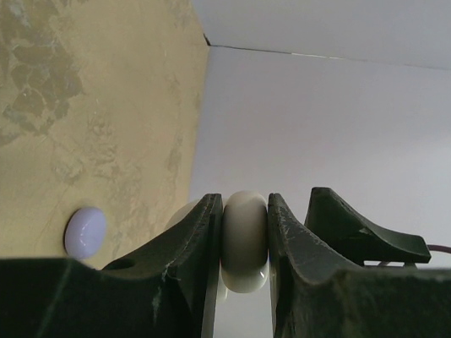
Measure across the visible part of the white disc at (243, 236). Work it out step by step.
Physical span ≈ 4.2 cm
Edge pixels: (242, 191), (245, 292)
Span in the image = √((245 − 242)² + (292 − 191)²) = 101 px
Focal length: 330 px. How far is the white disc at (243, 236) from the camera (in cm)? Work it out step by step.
Distance = focal length × physical span / span in the image = 330 × 4.2 / 101 = 13.7 cm
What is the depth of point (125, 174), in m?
0.420
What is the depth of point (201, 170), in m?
0.804
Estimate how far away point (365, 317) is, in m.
0.030
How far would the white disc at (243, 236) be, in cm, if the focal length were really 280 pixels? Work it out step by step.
Distance = focal length × physical span / span in the image = 280 × 4.2 / 101 = 11.6 cm
